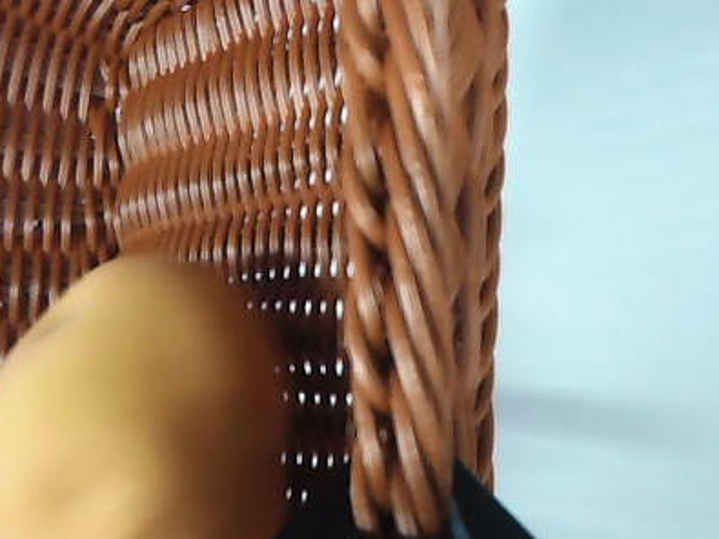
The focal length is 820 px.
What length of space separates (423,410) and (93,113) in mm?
192

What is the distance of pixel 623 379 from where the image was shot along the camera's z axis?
0.983ft

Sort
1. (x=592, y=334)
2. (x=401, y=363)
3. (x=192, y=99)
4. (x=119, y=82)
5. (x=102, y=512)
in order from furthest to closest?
1. (x=592, y=334)
2. (x=119, y=82)
3. (x=192, y=99)
4. (x=102, y=512)
5. (x=401, y=363)

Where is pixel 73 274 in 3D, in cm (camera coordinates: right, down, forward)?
(-8.6, 0.2, 25.3)

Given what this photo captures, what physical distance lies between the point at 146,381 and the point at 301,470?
0.052 meters

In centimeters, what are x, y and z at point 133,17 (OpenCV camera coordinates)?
(-6.7, -7.5, 25.4)

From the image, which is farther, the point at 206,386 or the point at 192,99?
the point at 192,99

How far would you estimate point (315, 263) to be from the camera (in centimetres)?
20.2

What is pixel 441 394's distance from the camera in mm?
106

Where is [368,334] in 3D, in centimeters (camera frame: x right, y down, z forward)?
(0.1, 0.8, 10.7)

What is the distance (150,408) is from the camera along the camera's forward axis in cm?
16.2

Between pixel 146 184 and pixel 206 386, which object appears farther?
pixel 146 184

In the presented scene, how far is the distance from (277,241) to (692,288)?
16.6 cm

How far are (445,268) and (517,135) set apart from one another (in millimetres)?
281

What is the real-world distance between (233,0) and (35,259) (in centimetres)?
9.6

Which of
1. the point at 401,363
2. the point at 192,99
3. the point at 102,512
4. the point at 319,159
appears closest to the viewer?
the point at 401,363

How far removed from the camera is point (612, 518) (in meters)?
0.285

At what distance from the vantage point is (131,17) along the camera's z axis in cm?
25.4

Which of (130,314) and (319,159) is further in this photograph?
(319,159)

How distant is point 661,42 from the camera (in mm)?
340

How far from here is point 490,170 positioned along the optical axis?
0.129 metres

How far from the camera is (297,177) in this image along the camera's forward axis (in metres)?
0.209

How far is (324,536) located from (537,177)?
282 millimetres
